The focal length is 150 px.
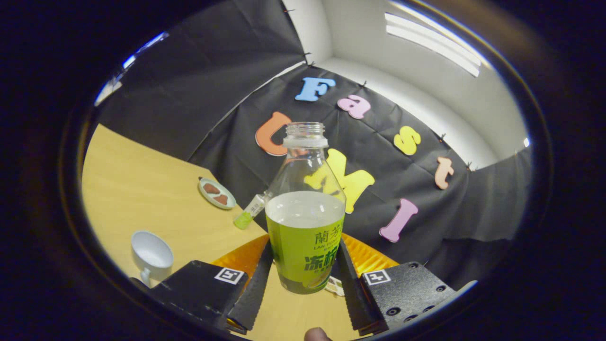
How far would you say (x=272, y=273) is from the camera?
0.410 metres

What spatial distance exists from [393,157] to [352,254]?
2.890ft

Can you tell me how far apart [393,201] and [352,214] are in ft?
0.866

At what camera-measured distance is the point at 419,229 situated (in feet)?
2.145

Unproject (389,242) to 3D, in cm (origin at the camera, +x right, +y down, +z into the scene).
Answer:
(45.8, 43.9, 67.7)

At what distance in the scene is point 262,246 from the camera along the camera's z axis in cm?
11.3

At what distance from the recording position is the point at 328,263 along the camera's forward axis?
111 millimetres

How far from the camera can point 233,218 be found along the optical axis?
615 millimetres

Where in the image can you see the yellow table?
(142,199)

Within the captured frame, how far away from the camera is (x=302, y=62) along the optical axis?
109.0 cm

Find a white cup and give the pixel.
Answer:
[151, 255]

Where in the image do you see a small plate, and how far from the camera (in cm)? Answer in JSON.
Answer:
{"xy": [217, 193], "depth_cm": 64.2}

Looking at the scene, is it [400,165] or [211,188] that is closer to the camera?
[211,188]

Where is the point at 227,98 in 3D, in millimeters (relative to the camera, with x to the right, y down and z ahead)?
(-545, -593, 816)

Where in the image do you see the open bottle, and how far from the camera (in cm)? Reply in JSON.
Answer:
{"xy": [305, 227], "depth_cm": 9.5}

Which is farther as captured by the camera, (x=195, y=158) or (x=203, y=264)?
(x=195, y=158)

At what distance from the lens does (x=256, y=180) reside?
32.25 inches

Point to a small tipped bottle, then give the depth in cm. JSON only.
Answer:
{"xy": [250, 211], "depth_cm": 56.4}

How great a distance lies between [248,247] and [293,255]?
0.132ft

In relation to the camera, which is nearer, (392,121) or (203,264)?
(203,264)

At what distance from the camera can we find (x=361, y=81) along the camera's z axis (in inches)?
41.88

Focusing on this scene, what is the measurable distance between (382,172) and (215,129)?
3.748 feet
